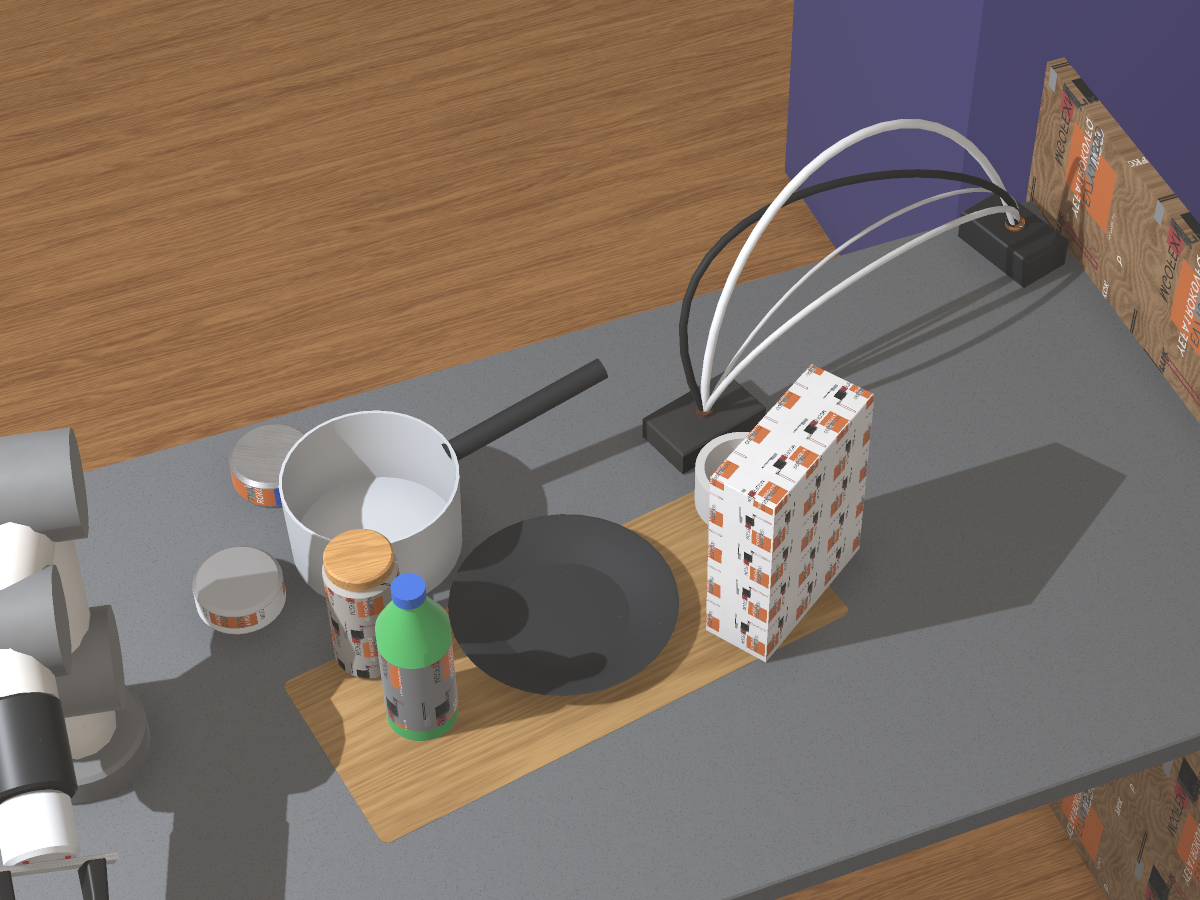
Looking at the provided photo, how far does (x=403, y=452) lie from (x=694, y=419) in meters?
0.291

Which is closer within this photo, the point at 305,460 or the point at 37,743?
the point at 37,743

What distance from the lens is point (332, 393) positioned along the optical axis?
12.011 ft

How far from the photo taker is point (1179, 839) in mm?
2804

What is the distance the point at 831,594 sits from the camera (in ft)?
7.650

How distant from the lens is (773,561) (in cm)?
217.3

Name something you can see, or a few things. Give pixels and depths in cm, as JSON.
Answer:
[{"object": "jar", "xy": [357, 596], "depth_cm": 217.9}, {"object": "can", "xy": [239, 590], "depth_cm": 230.2}]

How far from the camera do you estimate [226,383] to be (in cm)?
367.8

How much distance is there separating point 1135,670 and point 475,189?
192.9cm

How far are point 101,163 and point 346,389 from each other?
67.2 centimetres

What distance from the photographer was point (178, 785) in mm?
2199

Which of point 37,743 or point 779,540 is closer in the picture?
point 37,743

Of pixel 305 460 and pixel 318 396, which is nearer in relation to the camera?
pixel 305 460

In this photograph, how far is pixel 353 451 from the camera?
7.881 ft

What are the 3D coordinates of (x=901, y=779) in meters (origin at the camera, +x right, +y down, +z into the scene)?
(0.268, 0.293, 2.192)

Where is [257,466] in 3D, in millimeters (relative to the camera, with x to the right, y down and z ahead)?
(-335, 16, 2405)

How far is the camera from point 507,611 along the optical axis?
2.319 metres

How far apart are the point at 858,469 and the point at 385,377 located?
153.2 centimetres
